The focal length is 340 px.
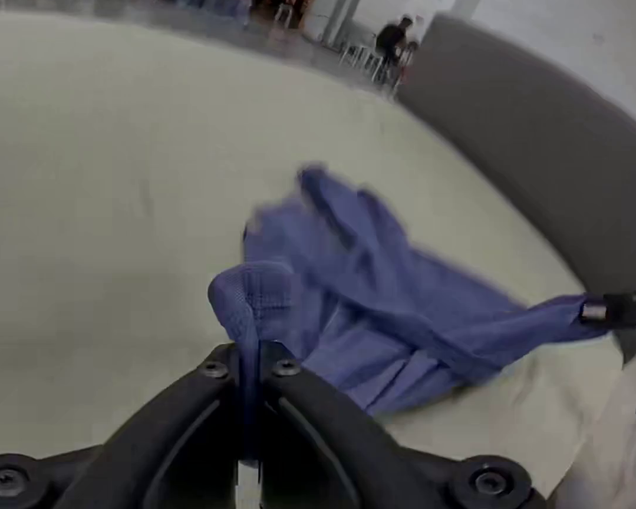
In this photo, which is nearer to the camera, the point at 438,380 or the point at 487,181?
the point at 438,380

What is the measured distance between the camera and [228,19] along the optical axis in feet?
15.309

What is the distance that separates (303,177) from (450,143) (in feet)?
3.254

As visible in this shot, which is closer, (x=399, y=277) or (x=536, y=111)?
(x=399, y=277)

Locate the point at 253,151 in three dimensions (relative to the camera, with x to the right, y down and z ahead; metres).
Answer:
(-0.106, -0.173, 0.536)

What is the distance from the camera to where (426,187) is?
0.787m

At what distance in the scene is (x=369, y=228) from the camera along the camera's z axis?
0.464 m

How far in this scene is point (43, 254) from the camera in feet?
0.764

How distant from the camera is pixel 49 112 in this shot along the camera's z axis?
0.359 meters

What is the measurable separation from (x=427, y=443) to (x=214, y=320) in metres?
0.240

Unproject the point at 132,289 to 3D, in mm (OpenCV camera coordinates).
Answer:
(-160, 36, 265)

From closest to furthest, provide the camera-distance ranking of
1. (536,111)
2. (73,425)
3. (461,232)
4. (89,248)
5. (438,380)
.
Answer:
(73,425) < (89,248) < (438,380) < (461,232) < (536,111)

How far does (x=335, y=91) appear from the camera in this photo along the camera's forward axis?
1.105 meters

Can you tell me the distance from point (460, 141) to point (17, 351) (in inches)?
54.95

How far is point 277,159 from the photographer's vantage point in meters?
0.552

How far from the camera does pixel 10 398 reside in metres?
0.151

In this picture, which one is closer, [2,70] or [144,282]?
[144,282]

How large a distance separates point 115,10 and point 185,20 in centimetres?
104.8

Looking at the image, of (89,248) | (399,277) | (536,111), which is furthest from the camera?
(536,111)

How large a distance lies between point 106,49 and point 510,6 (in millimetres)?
8355

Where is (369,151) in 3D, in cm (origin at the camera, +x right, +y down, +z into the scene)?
(12.9, -24.1, 78.0)

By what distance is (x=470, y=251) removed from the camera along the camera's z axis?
64.4 cm

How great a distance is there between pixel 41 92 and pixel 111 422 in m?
0.541
